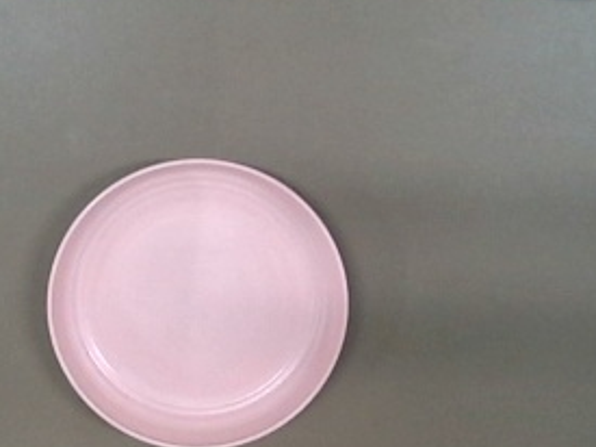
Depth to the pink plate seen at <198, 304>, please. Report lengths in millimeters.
574 mm
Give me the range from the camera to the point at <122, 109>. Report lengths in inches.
21.7 in
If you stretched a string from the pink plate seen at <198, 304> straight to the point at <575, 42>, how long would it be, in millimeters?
309 mm
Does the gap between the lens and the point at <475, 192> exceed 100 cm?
No
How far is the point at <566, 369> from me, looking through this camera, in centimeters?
62.1 cm
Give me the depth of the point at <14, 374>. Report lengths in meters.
0.569 m
